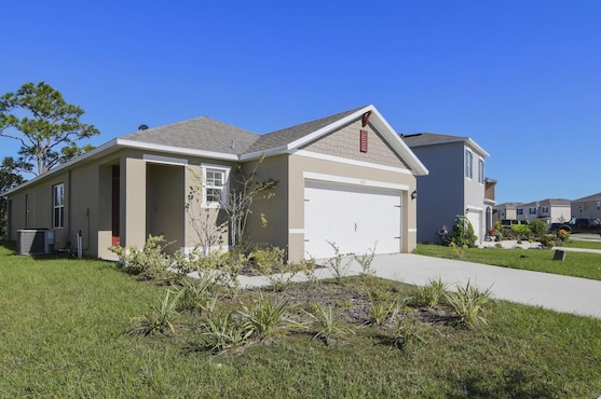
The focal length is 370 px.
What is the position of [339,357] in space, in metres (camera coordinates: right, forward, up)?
(0.41, 3.96, -1.67)

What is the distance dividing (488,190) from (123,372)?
3577 cm

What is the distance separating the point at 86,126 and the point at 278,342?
34150 millimetres

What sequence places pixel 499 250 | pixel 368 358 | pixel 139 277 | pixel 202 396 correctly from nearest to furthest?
pixel 202 396
pixel 368 358
pixel 139 277
pixel 499 250

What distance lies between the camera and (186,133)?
485 inches

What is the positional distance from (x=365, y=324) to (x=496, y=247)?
17.8 meters

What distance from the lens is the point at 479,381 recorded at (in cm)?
359

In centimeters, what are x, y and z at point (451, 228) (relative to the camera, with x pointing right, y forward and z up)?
(852, 2132, -161)

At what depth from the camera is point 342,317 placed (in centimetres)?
534

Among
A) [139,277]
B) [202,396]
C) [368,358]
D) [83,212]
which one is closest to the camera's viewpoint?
[202,396]

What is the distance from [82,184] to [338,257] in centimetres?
1008

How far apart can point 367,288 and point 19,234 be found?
12870 mm

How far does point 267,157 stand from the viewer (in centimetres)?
1172

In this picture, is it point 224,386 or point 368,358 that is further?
point 368,358

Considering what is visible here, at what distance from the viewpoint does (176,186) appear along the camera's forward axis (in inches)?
461

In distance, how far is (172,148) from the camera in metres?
10.7

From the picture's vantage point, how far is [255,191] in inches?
446

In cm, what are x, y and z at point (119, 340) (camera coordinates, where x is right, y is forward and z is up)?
(-213, 431, -165)

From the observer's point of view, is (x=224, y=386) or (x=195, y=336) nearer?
(x=224, y=386)

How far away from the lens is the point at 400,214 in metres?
15.1

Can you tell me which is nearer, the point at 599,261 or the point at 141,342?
the point at 141,342

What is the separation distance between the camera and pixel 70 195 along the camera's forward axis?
14.0 meters

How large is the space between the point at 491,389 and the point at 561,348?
5.56 ft
